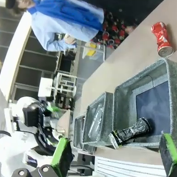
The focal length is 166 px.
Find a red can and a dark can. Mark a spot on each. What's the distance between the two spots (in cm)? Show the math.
Red can: pixel (161, 38), depth: about 49.5 cm
Dark can: pixel (131, 130), depth: about 49.7 cm
Gap in the image plane: about 30.8 cm
Depth gap = 49.7 - 49.5 = 0.2 cm
Distance = sqrt(gap in the image plane^2 + depth gap^2) = sqrt(30.8^2 + 0.2^2) = 30.8 cm
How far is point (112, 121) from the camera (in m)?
0.595
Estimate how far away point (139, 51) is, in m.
0.682
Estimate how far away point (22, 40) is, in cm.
558.0
